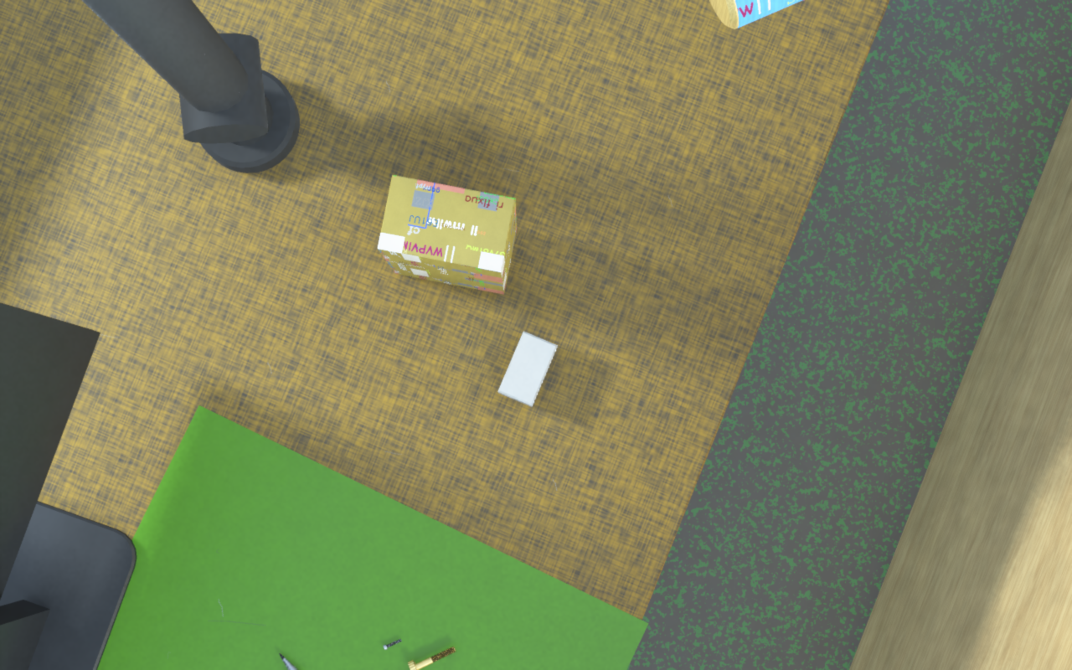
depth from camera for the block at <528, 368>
~1.40 m
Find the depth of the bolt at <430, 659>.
~1.41 m
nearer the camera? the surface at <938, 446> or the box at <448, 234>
The box at <448, 234>
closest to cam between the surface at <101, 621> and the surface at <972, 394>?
The surface at <101, 621>
